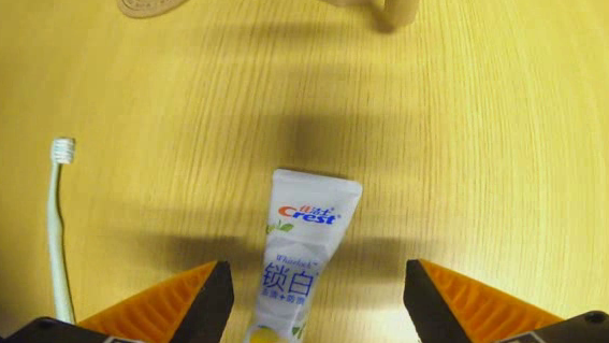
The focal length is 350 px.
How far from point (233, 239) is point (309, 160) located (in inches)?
2.57

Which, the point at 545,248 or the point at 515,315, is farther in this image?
the point at 545,248

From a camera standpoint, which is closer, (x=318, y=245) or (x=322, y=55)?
(x=318, y=245)

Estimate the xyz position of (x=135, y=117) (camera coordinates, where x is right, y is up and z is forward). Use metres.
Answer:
(-0.114, 0.037, 0.211)

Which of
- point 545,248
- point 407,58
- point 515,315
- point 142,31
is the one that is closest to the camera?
point 515,315

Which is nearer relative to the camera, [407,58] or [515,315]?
[515,315]

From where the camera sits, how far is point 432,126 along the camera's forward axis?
187 millimetres

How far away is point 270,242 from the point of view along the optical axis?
0.561ft

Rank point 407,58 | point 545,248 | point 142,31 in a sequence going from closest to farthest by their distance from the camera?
1. point 545,248
2. point 407,58
3. point 142,31

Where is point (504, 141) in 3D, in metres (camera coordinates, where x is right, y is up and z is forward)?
(0.118, 0.016, 0.179)

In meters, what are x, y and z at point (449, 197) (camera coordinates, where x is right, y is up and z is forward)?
(0.079, -0.018, 0.177)

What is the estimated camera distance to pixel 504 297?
105 mm

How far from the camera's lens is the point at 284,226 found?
17.1 cm

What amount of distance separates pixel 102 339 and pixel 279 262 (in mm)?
101

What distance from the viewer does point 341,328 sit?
0.552 feet

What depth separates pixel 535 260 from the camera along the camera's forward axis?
16.2 centimetres

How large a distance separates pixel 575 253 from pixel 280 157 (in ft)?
0.637

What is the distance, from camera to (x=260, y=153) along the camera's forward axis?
7.68 inches

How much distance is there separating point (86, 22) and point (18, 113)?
0.380ft

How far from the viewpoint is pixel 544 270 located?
160 mm

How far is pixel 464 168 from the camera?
0.587 ft

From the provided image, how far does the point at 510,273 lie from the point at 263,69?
20.5 centimetres

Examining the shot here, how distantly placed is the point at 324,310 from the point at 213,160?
114 mm
